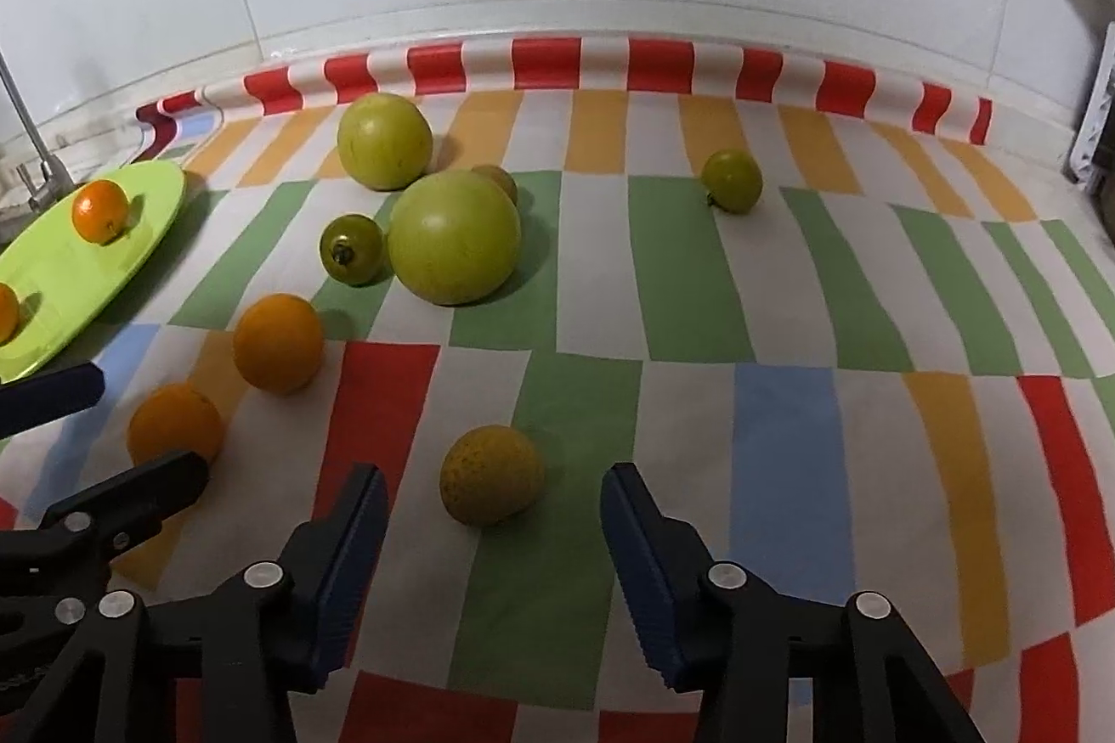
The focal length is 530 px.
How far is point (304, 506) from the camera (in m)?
0.148
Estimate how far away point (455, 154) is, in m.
0.278
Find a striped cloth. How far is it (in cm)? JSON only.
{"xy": [784, 429], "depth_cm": 14.6}
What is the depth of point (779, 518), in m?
0.127
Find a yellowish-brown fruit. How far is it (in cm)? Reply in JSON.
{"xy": [491, 475], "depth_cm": 12.7}
